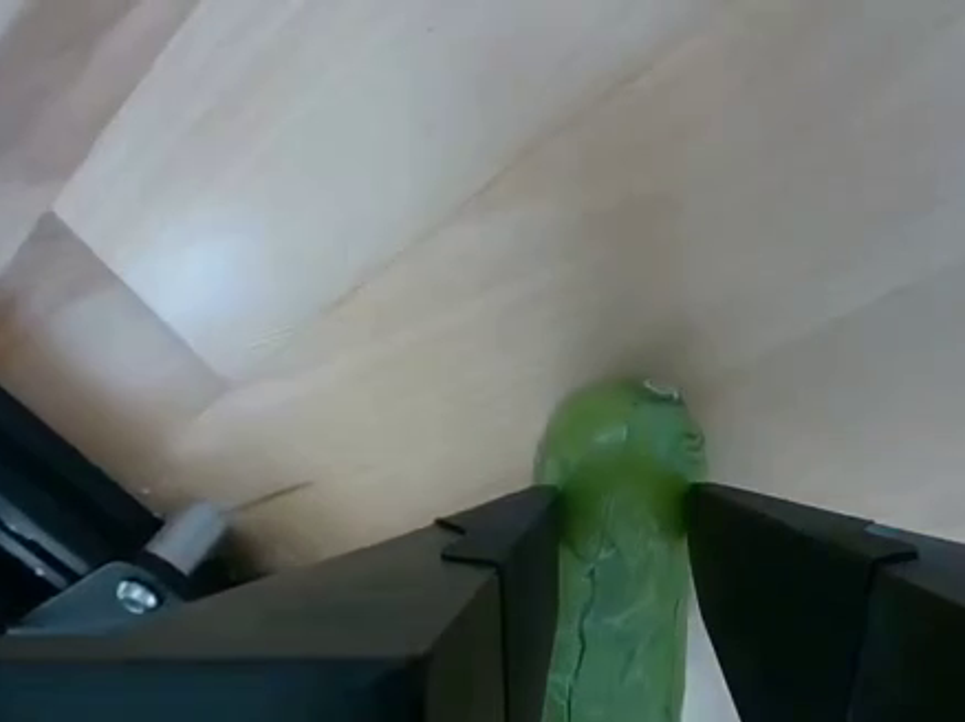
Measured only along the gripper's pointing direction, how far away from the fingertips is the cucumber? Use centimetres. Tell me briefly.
0.7 centimetres.
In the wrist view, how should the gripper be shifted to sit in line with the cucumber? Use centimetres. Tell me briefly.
Approximately 0.1 centimetres to the right and 1.2 centimetres up.
